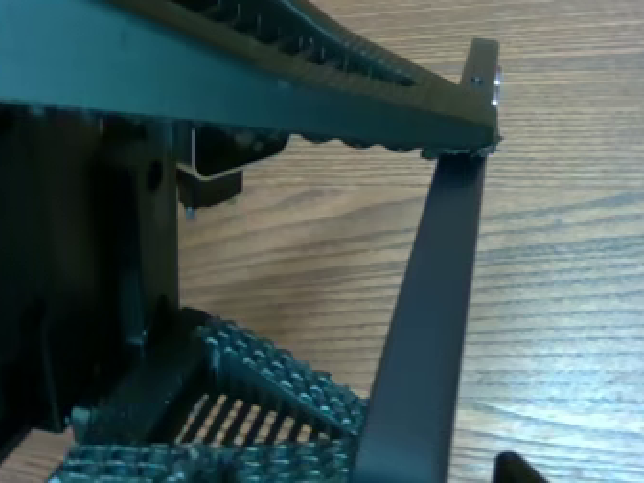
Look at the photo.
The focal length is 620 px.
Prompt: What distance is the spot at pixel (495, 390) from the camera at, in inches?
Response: 12.1 inches

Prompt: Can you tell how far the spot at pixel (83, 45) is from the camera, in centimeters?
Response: 8.2 centimeters

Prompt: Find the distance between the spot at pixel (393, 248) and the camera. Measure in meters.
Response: 0.354 meters

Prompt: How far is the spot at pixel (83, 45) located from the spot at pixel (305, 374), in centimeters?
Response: 10.1 centimeters

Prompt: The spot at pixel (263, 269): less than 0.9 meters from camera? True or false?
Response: true

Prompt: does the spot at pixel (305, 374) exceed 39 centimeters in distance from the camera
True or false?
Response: false

